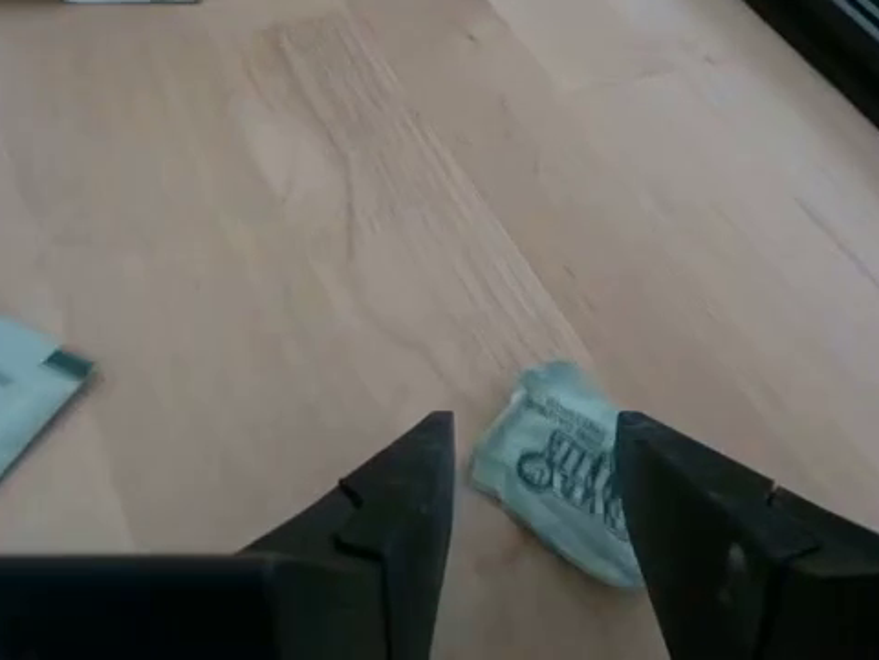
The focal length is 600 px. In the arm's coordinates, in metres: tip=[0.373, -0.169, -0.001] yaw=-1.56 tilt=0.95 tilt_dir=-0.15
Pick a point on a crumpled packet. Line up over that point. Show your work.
Crumpled packet: at (564, 481)
Spot straight below the gripper: (521, 448)
Gap right in the image ~ 0.009 m
Gap up in the image ~ -0.006 m
Image right, in the arm's axes = (cos(yaw), sin(yaw)) = (cos(-1.56), sin(-1.56)) = (0.011, -1.000)
Image up, in the arm's axes = (-sin(yaw), cos(yaw)) = (1.000, 0.011)
Move = gap right * image right + gap up * image up = 0.009 * (0.011, -1.000) + (-0.006) * (1.000, 0.011) = (-0.006, -0.009) m
Goal = tip + move = (0.373, -0.169) + (-0.006, -0.009) = (0.367, -0.178) m
Distance to move = sqrt((-0.006)**2 + (-0.009)**2) = 0.011 m
Lined up to begin with (within 0.02 m)? 0.011 < 0.02, so yes
